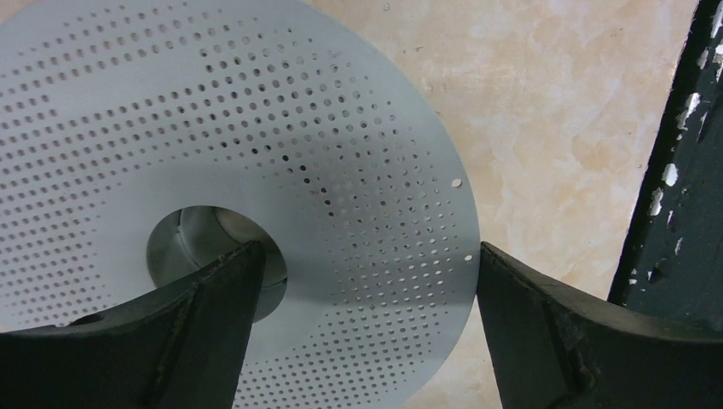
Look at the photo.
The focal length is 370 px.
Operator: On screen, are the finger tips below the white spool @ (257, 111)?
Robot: Yes
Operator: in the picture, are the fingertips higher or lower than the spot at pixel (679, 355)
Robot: Higher
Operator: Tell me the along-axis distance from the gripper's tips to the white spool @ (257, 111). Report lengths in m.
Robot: 0.015m
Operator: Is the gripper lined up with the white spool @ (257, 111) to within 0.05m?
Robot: No
